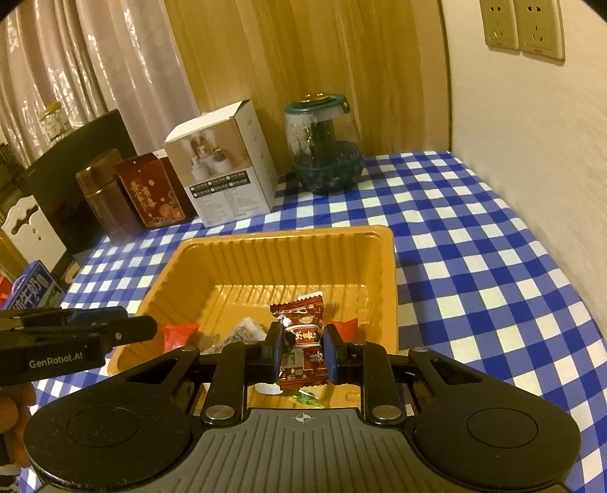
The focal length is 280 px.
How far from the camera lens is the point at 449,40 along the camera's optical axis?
359mm

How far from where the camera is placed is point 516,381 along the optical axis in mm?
189

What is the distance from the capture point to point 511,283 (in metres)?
0.266

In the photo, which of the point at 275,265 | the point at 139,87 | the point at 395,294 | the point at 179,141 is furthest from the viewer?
the point at 139,87

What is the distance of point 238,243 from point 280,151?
0.289 meters

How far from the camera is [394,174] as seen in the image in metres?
0.491

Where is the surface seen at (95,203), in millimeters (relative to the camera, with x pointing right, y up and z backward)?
(-427, 121, -462)

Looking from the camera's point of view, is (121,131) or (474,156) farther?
(121,131)

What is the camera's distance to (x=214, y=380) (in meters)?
0.069

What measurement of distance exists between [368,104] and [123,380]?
1.839ft

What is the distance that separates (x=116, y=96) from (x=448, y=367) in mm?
1682

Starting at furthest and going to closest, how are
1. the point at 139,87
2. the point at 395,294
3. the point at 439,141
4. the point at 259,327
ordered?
the point at 139,87
the point at 439,141
the point at 259,327
the point at 395,294

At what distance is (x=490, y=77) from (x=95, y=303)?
76.7 cm

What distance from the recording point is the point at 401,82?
441 millimetres

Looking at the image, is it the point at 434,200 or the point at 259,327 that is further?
the point at 434,200

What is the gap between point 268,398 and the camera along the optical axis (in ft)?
0.774

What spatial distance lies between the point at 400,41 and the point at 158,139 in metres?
1.327

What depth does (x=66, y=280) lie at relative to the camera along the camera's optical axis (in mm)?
1125

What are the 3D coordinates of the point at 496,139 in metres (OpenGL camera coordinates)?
(0.316, 0.201, -0.354)

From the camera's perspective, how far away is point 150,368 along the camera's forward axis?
0.239 feet

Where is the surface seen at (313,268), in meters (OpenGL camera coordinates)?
(0.012, -0.007, -0.327)

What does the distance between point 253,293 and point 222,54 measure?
1.401 feet
